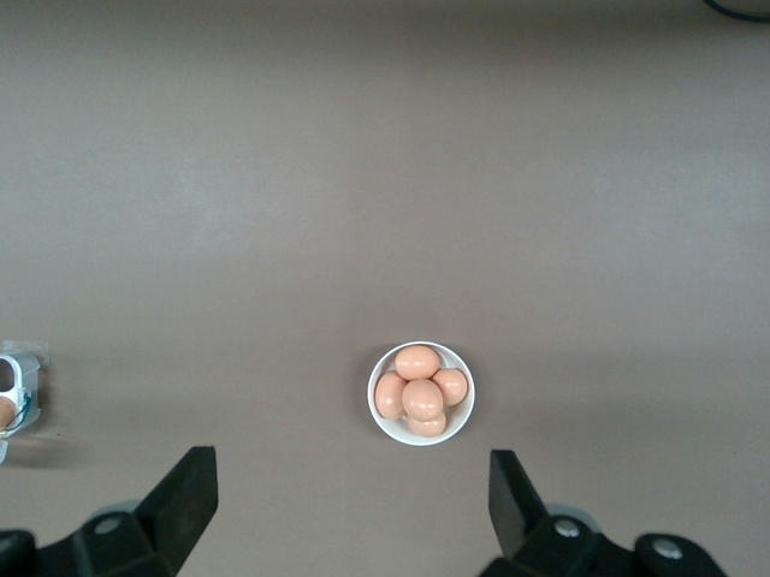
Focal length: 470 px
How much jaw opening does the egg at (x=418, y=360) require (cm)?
About 4.9 centimetres, judging by the image.
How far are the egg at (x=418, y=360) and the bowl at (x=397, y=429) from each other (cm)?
Close to 8.6 centimetres.
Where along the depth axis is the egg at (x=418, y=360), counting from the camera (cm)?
Looks like 51.5 centimetres.
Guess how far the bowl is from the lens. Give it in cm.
Looks like 52.9 centimetres.
